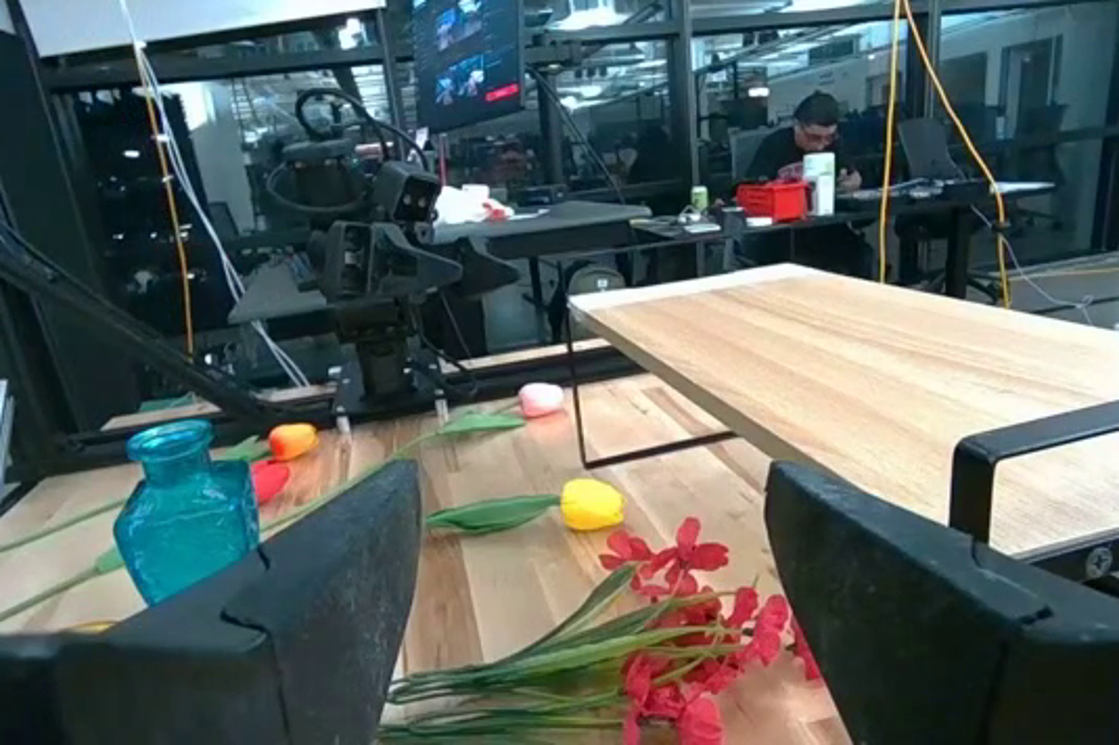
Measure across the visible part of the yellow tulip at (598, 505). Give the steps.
Real size ~ 4.3 cm
Opposite edges: (561, 505), (622, 505)
Apparent size = 622 - 561 = 61 px
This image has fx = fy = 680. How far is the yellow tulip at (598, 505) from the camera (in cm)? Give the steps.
Depth = focal length * real size / apparent size = 680 * 4.3 / 61 = 47.9 cm
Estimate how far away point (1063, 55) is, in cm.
359.2
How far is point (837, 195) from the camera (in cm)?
281.7
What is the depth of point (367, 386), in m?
0.765
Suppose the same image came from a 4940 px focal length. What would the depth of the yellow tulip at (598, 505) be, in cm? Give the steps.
Depth = focal length * real size / apparent size = 4940 * 4.3 / 61 = 348.2 cm
